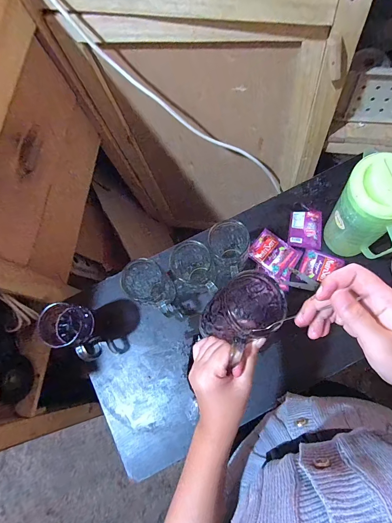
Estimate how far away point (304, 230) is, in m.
0.629
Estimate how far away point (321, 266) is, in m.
0.618
